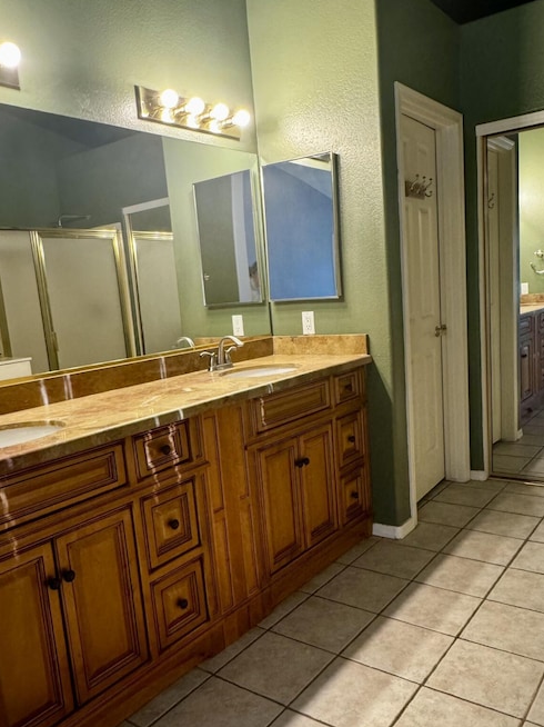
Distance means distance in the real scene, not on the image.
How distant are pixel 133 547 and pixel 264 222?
1.89 m

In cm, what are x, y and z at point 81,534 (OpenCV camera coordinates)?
(-50, 45, 154)

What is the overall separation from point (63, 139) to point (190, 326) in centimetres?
93

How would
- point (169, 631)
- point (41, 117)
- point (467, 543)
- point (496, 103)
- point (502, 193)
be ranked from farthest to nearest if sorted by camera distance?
1. point (502, 193)
2. point (496, 103)
3. point (467, 543)
4. point (41, 117)
5. point (169, 631)

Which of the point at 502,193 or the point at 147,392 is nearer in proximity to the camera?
the point at 147,392

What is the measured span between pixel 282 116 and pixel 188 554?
2103mm

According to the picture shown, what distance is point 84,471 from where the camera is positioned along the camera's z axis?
5.06ft

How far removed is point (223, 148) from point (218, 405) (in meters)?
1.51

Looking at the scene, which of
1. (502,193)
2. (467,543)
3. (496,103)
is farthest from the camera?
(502,193)

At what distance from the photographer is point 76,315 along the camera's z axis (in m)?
2.21

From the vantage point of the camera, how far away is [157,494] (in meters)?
1.75

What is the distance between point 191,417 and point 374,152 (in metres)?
1.50

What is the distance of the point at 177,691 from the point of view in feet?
5.94

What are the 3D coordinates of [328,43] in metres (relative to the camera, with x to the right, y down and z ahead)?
(0.24, -1.39, 2.70)

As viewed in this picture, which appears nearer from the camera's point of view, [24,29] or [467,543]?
[24,29]

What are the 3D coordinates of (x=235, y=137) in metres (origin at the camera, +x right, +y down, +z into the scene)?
(-0.18, -1.09, 2.95)

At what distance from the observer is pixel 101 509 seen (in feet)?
5.19

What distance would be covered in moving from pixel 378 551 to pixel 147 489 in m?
1.38

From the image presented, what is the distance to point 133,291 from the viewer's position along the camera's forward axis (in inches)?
96.1

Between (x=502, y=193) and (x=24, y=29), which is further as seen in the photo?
(x=502, y=193)

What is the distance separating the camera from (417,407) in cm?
315

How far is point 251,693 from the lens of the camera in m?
1.78

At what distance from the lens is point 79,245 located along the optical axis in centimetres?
223
